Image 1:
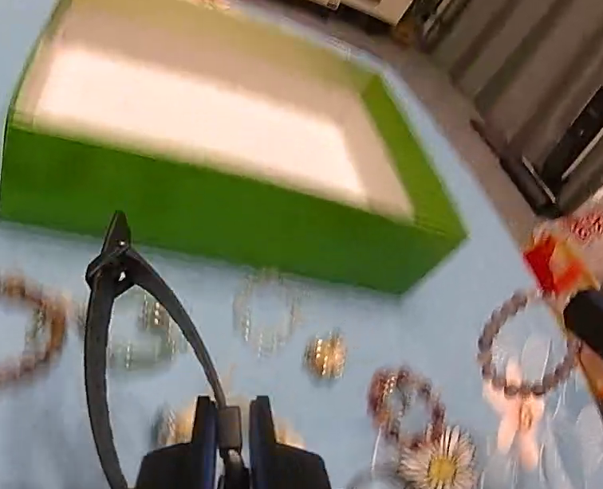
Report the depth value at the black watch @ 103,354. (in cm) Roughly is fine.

13 centimeters

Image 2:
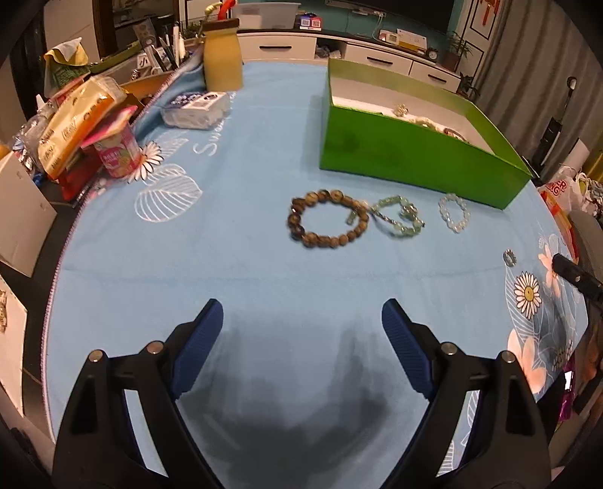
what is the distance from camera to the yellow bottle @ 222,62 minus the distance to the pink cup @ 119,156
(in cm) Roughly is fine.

10 centimeters

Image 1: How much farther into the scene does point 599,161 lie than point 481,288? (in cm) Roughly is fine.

157 centimeters

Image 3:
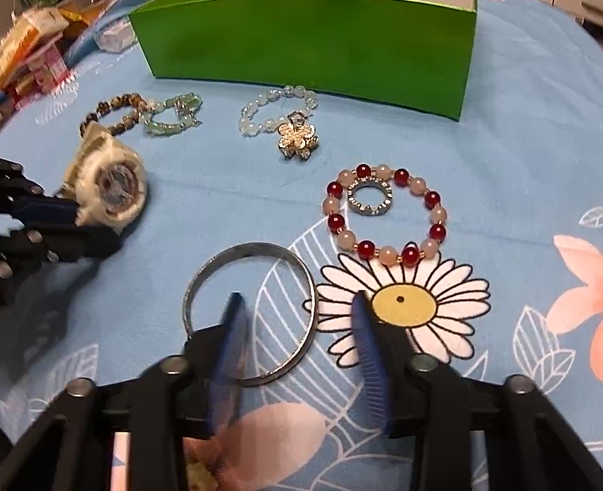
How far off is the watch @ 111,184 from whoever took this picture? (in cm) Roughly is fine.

15 centimeters

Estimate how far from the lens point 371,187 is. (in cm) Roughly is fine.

16 centimeters

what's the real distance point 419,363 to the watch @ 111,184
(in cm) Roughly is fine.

16 centimeters

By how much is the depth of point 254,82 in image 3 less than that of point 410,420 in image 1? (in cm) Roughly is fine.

5 centimeters

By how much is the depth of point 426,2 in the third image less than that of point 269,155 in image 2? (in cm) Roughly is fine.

11 centimeters

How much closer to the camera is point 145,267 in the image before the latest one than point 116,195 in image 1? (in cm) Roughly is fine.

7 centimeters

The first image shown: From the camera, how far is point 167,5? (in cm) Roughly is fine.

34 centimeters

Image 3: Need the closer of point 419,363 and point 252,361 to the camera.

Point 419,363

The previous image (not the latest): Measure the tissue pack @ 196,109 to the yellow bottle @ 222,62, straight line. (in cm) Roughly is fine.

14 centimeters

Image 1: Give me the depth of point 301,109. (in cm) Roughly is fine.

44 centimeters

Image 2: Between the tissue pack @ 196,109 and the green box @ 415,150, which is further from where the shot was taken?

The tissue pack

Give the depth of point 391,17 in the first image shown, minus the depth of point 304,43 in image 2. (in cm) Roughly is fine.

100 centimeters

